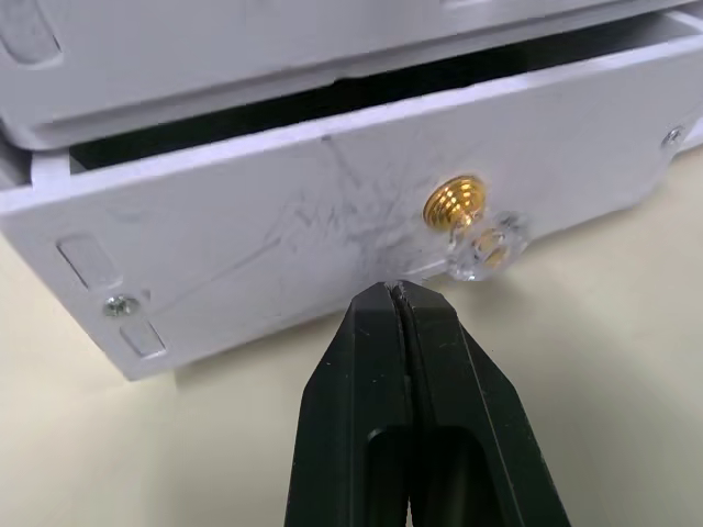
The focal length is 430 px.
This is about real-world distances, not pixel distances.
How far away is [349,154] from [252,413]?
0.212 feet

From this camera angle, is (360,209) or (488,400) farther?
(360,209)

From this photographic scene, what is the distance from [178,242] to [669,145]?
123 millimetres

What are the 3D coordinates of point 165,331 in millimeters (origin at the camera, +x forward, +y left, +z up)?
(88, 38, -14)

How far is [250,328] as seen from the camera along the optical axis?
0.097 metres

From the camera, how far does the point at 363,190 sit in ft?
0.268

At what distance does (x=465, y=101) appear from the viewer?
0.078 m

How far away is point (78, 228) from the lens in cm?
6.6

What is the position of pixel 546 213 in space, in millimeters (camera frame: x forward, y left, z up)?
(114, -53, 13)

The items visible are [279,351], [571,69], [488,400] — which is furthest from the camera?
[279,351]

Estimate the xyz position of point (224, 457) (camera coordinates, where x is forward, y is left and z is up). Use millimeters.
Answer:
(95, 28, -43)

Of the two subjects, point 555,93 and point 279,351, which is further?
point 279,351

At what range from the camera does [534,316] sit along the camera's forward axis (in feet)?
0.385

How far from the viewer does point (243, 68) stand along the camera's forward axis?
67 mm

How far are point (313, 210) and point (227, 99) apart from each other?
2.4 cm

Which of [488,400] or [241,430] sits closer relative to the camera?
[488,400]

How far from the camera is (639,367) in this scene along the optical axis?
107 mm

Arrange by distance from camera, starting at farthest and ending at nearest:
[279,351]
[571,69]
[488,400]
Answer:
[279,351], [571,69], [488,400]

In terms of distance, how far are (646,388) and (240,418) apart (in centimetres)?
9.8

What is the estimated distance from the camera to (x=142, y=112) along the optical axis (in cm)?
6.7

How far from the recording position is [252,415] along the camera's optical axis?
0.101m

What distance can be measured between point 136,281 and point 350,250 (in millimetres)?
41
